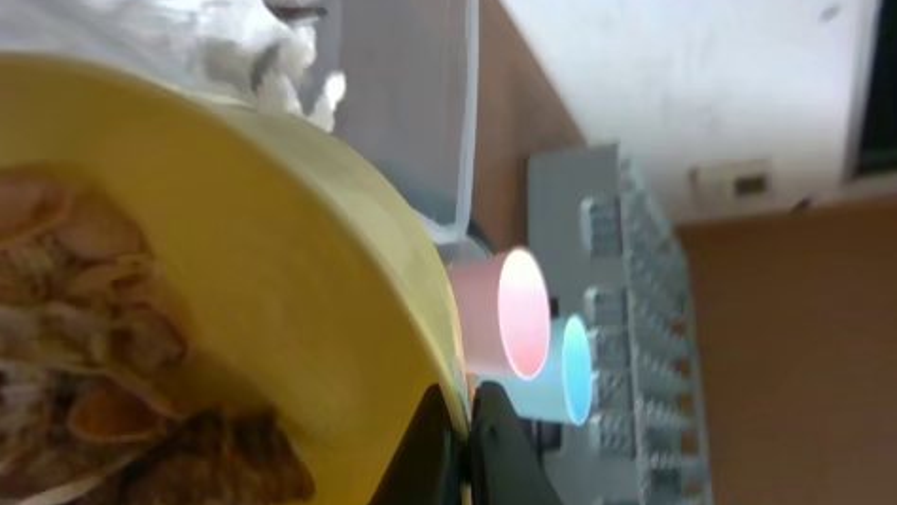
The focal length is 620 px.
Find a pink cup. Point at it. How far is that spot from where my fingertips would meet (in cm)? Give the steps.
Where the fingertips would meet: at (464, 415), depth ≈ 9.5 cm
Pink cup: at (521, 320), depth ≈ 39.5 cm
Ahead = object depth - fingertip depth = 39.5 - 9.5 = 30.0 cm
Right of the fingertips ≈ 3.3 cm
Down from the fingertips ≈ 4.5 cm
Distance = sqrt(ahead^2 + right^2 + down^2) = sqrt(30.0^2 + 3.3^2 + 4.5^2) = 30.5 cm
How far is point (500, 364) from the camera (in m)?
0.35
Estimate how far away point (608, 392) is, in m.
0.57
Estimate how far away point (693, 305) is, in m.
1.11
